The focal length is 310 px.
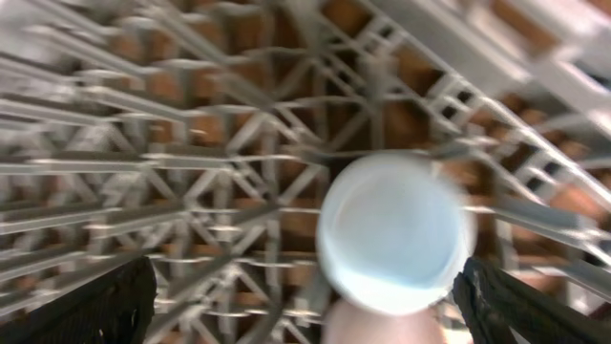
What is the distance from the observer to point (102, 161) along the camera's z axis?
210mm

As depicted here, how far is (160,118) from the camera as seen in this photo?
244 mm

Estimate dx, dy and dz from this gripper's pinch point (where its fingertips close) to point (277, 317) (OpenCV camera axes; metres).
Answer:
(-0.017, 0.067, 0.118)

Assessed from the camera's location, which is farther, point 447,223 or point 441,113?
point 441,113

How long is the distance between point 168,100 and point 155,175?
6.0cm

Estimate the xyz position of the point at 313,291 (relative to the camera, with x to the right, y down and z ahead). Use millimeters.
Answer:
(7, 73, 187)

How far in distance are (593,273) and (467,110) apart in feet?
0.369

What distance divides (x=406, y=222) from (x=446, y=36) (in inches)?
4.18

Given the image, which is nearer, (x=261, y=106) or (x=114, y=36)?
(x=261, y=106)

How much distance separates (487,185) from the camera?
0.671ft

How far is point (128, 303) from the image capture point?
3.26 inches

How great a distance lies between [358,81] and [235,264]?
0.522ft

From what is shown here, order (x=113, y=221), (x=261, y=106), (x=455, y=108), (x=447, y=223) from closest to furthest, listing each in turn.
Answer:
(x=447, y=223) → (x=113, y=221) → (x=455, y=108) → (x=261, y=106)

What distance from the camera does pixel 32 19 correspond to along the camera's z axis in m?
0.257

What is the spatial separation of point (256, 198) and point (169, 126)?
94mm

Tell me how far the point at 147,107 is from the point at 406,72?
18.1cm

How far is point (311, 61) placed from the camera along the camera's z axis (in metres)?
0.221

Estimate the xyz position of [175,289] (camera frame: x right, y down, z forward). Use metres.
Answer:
(-0.070, 0.065, 0.170)

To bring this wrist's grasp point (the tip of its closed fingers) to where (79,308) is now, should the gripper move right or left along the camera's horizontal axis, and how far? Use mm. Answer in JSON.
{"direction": "left", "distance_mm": 50}

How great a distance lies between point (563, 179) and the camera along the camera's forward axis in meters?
0.185

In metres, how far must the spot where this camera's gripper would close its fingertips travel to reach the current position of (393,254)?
0.075

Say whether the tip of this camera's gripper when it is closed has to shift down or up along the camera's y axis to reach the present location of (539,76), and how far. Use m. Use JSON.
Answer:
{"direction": "up", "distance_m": 0.079}

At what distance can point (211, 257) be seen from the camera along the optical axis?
0.770 feet

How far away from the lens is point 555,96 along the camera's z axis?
161mm

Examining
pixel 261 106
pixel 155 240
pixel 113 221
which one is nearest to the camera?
pixel 113 221

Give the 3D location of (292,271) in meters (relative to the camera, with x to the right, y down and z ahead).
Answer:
(-0.007, 0.074, 0.226)
